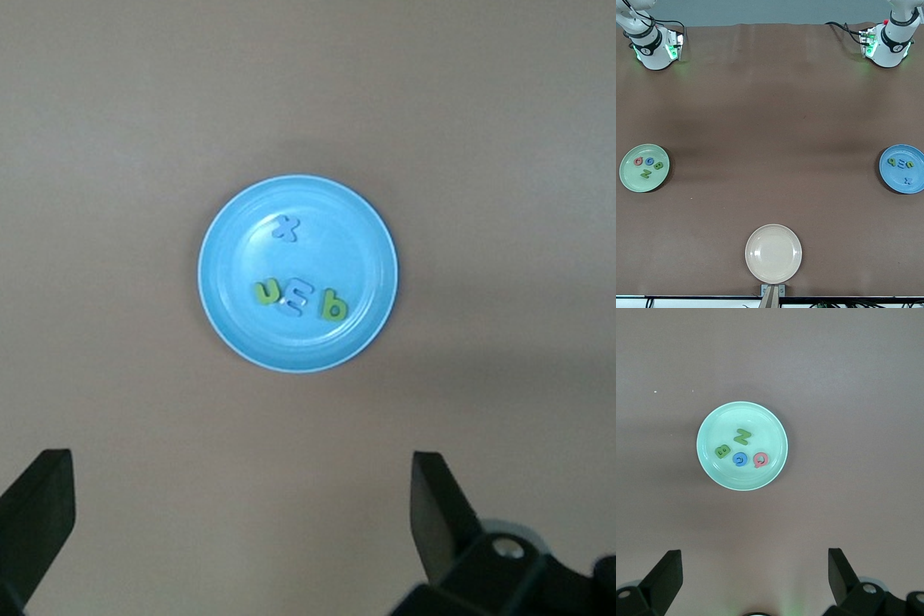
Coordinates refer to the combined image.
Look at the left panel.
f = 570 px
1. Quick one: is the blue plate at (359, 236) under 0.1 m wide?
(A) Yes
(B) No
B
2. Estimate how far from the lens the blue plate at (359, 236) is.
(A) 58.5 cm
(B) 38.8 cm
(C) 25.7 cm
A
